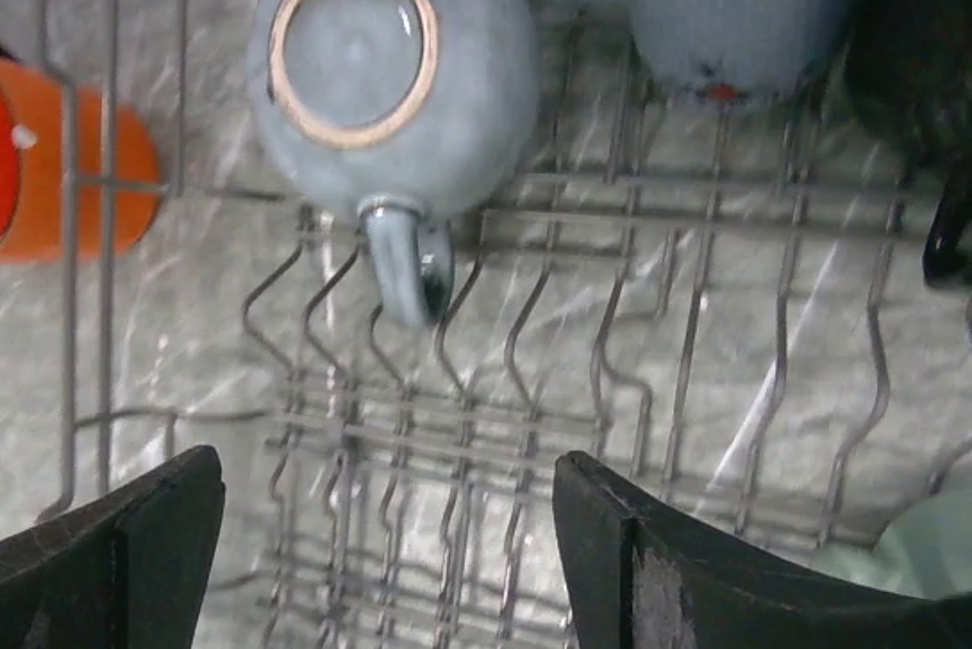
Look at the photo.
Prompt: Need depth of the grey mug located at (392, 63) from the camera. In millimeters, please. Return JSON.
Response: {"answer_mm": 200}

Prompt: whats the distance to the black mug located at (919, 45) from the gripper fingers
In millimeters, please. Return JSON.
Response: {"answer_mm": 181}

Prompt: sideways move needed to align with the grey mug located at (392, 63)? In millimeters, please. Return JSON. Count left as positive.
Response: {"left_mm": 3}

